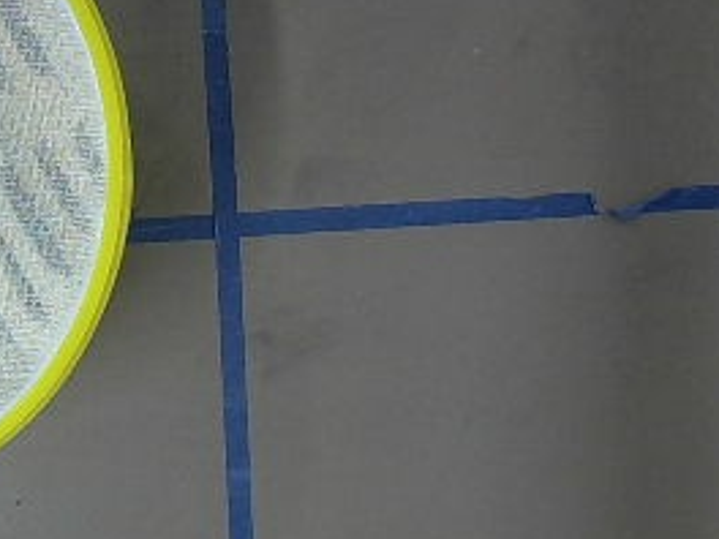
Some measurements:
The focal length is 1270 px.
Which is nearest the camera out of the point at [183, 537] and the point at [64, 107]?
The point at [64, 107] is the nearer one.

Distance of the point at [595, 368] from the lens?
About 54.7 cm from the camera.

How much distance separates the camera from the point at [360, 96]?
About 52.2 cm from the camera.

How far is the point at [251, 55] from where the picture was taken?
Around 51.3 cm.

